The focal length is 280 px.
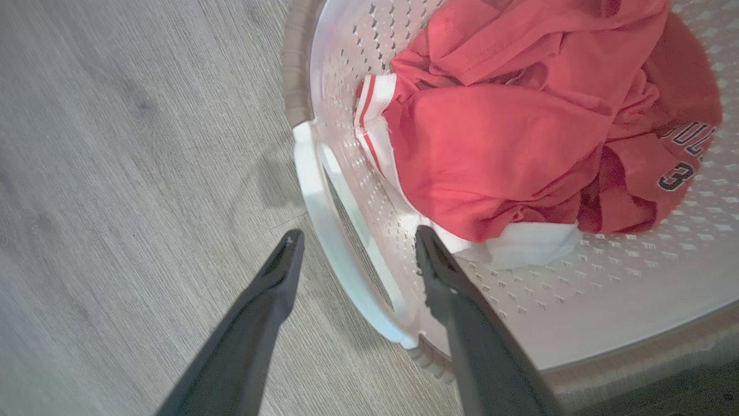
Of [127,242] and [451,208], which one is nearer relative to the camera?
[451,208]

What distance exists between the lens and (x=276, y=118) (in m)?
0.30

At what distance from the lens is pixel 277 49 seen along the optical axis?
11.40 inches

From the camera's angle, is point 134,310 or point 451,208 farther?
point 134,310

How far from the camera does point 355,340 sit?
337 millimetres

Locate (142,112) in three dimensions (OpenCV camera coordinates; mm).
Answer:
(-256, -100, 311)

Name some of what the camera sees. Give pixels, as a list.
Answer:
- basket wall [577, 301]

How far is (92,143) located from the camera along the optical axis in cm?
32.2

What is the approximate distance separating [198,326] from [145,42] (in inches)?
13.20

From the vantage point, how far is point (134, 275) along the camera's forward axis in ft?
1.14

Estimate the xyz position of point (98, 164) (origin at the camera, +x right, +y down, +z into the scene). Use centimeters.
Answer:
(-32.6, -4.4, 32.6)

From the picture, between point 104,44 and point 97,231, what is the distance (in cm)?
22.5

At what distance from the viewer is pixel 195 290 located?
0.34 m

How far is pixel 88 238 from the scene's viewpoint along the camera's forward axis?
0.35m

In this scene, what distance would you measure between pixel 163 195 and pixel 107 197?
0.08 meters

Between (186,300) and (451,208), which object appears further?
(186,300)

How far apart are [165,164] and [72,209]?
151 millimetres

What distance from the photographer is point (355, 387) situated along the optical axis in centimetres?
35.1
